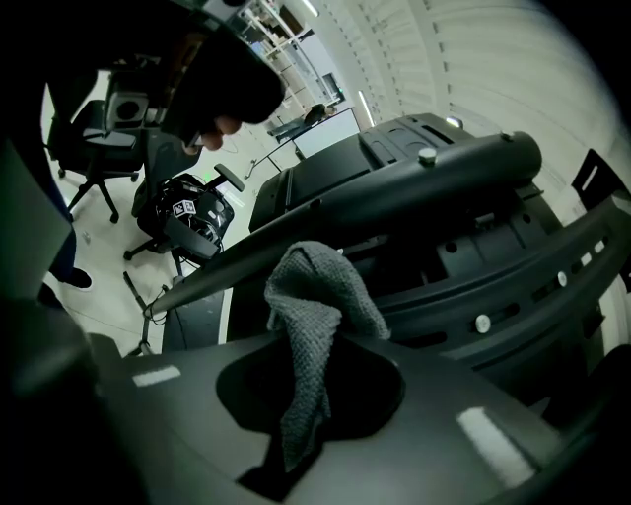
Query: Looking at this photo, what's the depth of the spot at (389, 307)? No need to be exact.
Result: About 4 inches.
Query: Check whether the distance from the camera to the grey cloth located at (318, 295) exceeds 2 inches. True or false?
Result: true
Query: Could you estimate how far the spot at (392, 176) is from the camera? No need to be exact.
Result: 4 inches from the camera.
